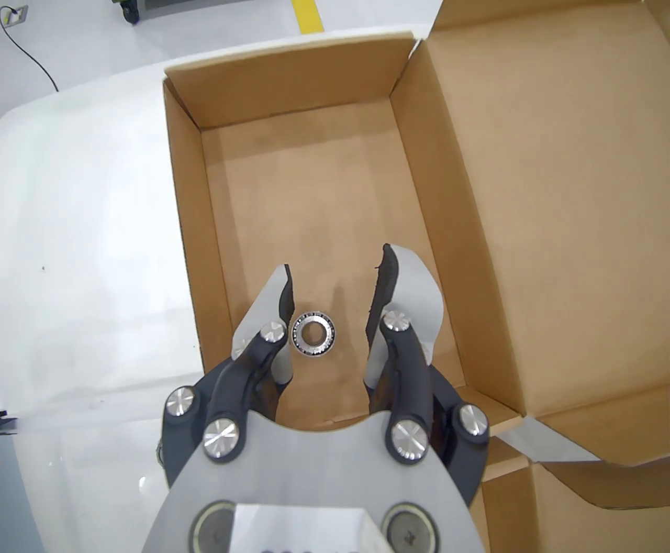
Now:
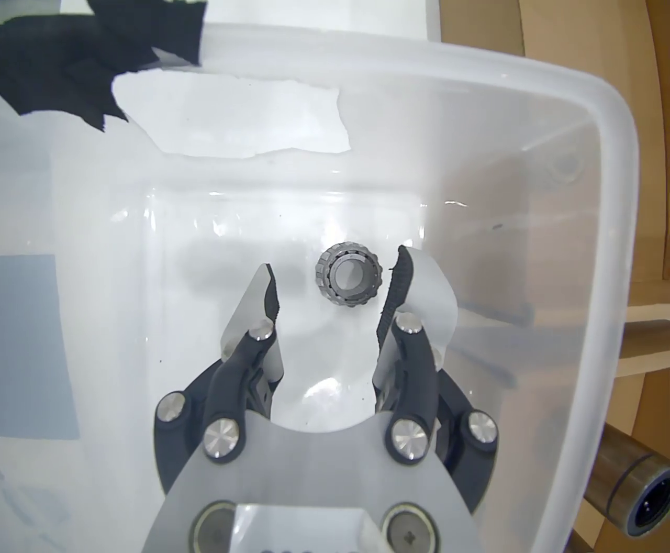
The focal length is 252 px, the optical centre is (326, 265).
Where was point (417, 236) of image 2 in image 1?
hidden
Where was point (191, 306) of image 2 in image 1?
[94, 477]
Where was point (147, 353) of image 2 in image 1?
[76, 509]
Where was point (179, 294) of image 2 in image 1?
[86, 470]
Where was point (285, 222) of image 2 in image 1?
[140, 414]
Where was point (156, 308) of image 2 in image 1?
[75, 480]
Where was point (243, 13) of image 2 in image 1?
[96, 281]
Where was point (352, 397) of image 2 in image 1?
hidden
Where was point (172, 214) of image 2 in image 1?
[73, 419]
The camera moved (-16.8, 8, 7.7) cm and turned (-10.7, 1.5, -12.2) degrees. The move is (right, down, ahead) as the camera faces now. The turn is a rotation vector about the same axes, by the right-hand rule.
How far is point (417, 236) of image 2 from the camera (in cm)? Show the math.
Match in image 1: hidden, so can't triangulate
Estimated depth ≈ 15.7 cm
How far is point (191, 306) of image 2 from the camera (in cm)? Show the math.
Match in image 1: (94, 477)
Lens distortion: too large to triangulate
Estimated depth ≈ 15.3 cm
